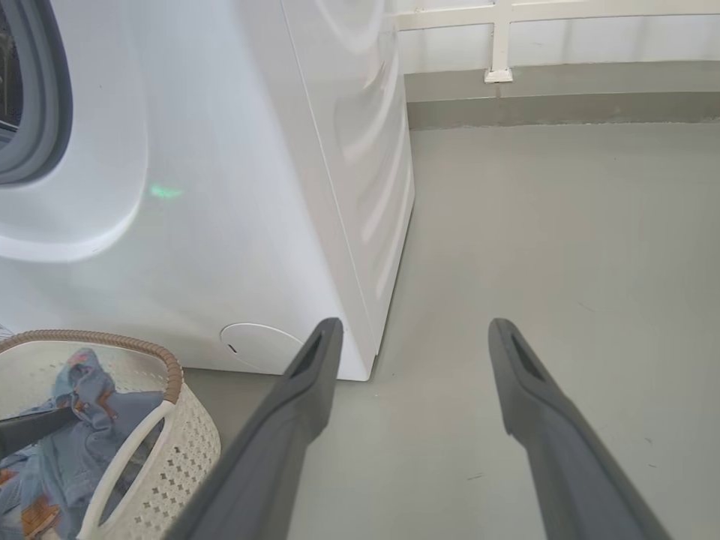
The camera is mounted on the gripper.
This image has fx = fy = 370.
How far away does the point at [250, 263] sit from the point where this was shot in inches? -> 12.5 inches
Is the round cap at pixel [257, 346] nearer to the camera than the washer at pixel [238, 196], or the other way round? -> the washer
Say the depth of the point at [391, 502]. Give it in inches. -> 13.9 inches
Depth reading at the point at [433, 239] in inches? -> 24.5 inches
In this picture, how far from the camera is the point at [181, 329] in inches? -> 16.8 inches
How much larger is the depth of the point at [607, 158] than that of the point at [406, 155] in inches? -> 4.4 inches
